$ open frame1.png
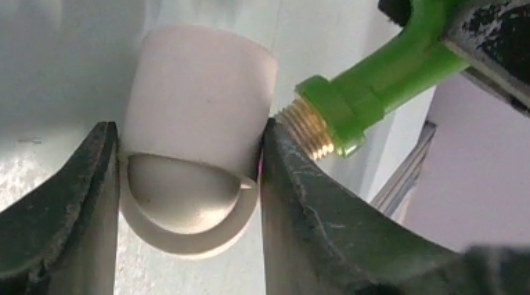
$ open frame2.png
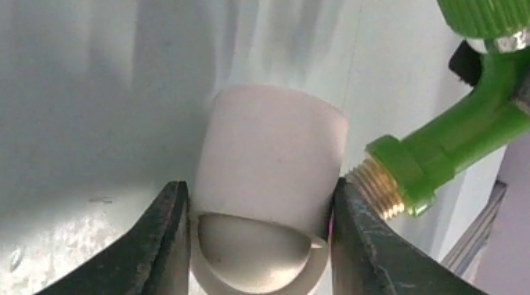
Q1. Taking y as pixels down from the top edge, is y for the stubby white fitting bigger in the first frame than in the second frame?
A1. no

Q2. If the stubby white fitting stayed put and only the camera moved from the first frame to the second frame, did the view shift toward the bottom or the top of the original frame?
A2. the top

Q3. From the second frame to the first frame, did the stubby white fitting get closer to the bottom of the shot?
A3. no

